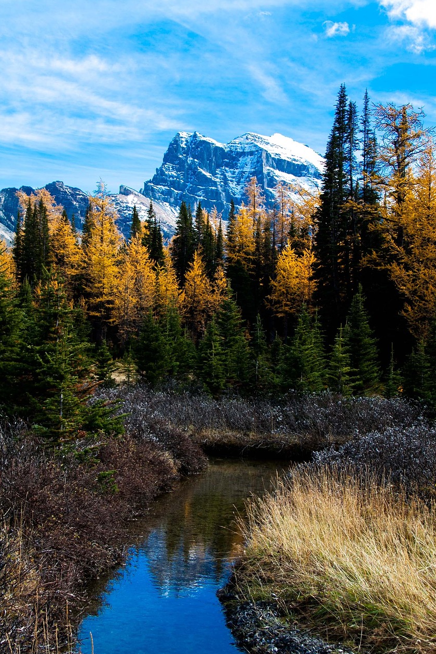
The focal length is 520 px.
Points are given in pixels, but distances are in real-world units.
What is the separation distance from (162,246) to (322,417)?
150ft

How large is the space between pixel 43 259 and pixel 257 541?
5169cm

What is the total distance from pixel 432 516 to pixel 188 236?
5559 centimetres

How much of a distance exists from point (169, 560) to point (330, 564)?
11.3 ft

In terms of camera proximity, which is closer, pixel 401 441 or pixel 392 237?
pixel 401 441

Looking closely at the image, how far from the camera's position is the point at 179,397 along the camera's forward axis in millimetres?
24435

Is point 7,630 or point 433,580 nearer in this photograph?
point 7,630

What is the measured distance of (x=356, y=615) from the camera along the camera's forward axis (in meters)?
6.32

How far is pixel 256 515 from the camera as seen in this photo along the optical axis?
38.9 feet

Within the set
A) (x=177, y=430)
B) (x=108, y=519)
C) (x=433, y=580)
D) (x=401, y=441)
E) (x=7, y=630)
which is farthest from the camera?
(x=177, y=430)

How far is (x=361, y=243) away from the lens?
117 feet

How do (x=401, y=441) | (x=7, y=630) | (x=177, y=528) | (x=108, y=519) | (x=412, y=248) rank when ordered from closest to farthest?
1. (x=7, y=630)
2. (x=108, y=519)
3. (x=177, y=528)
4. (x=401, y=441)
5. (x=412, y=248)

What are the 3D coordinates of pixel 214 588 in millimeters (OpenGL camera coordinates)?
(-56, -4278, -8529)

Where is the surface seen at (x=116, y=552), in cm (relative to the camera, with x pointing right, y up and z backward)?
(-181, -401, -929)

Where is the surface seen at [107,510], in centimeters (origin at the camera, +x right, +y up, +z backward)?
(-213, -353, -1004)

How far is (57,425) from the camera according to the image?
34.9ft

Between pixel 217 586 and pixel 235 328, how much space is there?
1982 centimetres

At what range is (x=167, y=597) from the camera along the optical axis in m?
8.16

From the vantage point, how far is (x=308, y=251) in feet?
150

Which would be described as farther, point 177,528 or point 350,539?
point 177,528

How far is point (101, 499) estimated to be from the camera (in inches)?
403

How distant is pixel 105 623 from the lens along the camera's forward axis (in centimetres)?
730

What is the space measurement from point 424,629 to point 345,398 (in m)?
15.9
